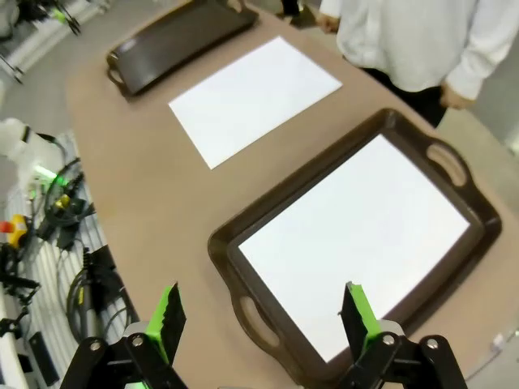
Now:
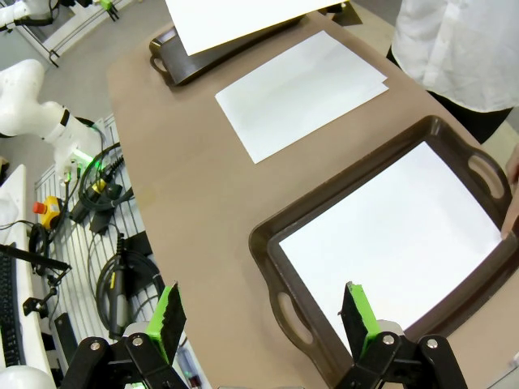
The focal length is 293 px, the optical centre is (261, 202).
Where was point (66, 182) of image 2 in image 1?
[31, 200]
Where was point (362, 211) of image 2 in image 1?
[320, 208]
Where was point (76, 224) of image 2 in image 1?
[43, 242]
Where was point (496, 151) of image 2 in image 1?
[461, 142]
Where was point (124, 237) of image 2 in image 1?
[89, 251]
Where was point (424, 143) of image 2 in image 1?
[380, 135]
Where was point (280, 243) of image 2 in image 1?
[240, 246]
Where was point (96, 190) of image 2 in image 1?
[60, 205]
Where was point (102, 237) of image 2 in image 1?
[69, 252]
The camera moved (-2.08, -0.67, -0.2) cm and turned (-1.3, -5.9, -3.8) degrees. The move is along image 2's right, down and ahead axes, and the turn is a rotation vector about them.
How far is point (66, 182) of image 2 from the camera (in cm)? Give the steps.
Same point in image 1: (31, 200)
Lens distortion: too large to triangulate
Depth by eye ≈ 76.9 cm
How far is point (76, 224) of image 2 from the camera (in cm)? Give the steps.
Same point in image 1: (43, 242)
Lens distortion: too large to triangulate
Depth by eye ≈ 77.3 cm
